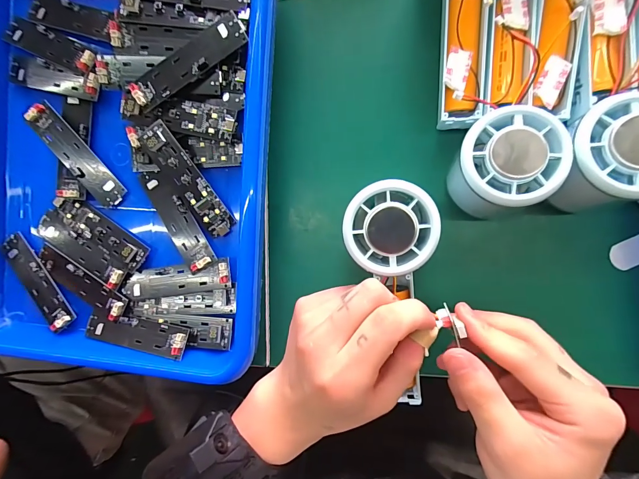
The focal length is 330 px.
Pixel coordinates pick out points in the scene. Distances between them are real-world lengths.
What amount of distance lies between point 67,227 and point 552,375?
0.352 metres

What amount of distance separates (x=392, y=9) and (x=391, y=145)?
0.334 feet

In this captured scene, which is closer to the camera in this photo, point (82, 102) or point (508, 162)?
point (508, 162)

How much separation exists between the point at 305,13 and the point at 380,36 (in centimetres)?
6.0

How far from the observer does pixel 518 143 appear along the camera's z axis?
0.188 m

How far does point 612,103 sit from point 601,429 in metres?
0.170

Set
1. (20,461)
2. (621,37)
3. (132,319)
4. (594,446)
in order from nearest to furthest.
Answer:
(594,446) < (621,37) < (132,319) < (20,461)

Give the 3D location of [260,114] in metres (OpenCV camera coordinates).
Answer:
(-0.040, -0.086, 0.232)

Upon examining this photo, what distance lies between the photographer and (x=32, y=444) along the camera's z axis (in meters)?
0.471

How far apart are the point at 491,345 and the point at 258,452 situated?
0.164 m

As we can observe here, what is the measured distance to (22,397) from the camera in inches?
17.62

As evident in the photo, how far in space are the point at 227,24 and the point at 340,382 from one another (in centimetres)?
24.3

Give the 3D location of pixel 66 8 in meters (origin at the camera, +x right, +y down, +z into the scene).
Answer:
(-0.203, -0.185, 0.274)

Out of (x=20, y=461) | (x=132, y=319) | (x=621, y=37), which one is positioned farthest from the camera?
(x=20, y=461)

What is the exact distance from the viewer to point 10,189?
292 millimetres

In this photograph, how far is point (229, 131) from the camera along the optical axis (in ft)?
0.787

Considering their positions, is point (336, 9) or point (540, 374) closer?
point (540, 374)

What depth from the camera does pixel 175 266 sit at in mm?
261

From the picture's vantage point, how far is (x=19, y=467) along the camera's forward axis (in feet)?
1.493

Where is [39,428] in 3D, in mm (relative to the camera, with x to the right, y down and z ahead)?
(-407, 276, 478)

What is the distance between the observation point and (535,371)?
17.5cm

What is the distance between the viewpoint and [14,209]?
0.969 feet

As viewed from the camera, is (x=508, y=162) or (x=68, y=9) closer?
(x=508, y=162)
